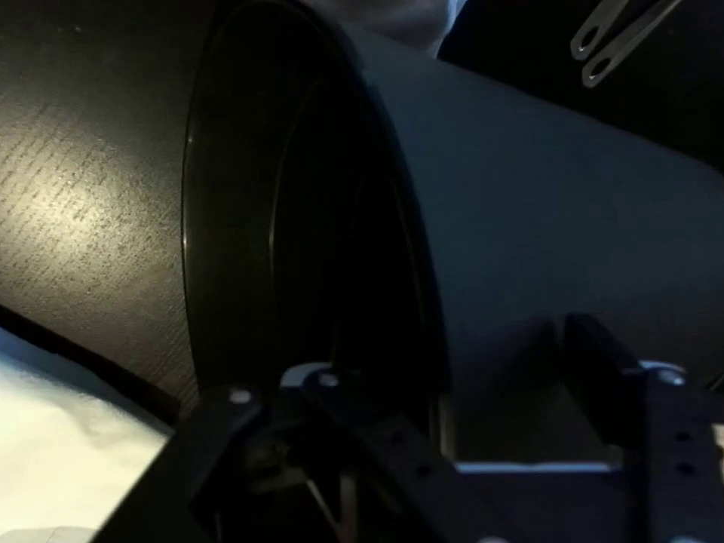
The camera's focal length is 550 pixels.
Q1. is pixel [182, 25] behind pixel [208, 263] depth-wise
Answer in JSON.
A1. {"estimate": false}

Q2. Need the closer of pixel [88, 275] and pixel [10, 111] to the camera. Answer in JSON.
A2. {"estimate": "pixel [10, 111]"}

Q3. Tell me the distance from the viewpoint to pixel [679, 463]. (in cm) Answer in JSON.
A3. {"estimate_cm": 8.8}

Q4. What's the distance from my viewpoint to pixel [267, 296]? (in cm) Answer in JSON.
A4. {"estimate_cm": 37.1}

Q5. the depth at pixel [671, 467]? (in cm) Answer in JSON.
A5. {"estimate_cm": 8.8}

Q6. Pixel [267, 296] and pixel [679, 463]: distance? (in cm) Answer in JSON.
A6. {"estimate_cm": 30.5}

